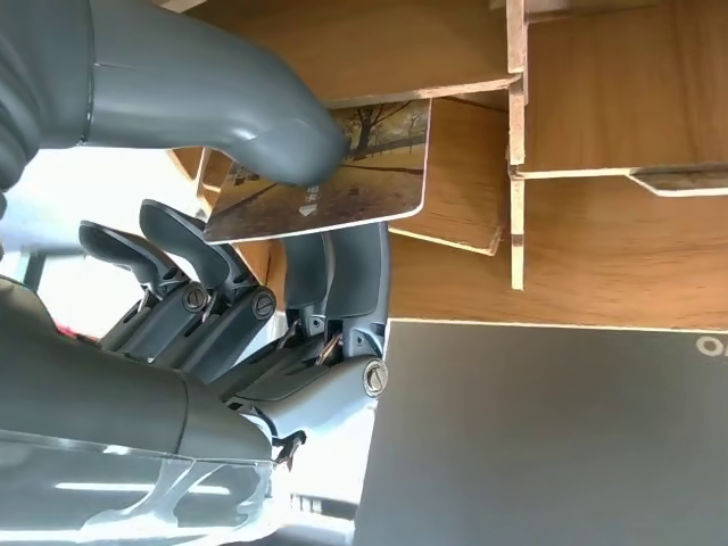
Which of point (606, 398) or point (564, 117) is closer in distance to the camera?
point (564, 117)

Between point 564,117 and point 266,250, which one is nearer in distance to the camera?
point 564,117

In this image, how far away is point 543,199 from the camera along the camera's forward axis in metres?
0.187

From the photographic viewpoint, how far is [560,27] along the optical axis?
0.485 feet

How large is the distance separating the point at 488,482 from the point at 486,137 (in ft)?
0.509

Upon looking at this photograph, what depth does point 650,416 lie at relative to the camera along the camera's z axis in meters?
0.224

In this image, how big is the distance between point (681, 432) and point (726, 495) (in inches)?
1.05

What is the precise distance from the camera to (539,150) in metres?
0.137

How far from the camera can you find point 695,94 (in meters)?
0.130

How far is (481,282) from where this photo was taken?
182 mm

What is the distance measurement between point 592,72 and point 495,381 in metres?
0.158

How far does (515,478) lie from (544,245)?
113mm

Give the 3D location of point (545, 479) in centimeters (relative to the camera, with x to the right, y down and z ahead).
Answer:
(8.1, 9.3, 22.1)

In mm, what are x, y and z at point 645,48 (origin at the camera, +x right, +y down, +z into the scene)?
(77, -62, 139)

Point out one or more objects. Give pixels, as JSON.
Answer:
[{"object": "room key", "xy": [334, 175]}]

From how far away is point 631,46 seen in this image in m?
0.140

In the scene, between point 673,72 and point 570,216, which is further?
point 570,216

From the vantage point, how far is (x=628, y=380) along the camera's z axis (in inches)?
9.28
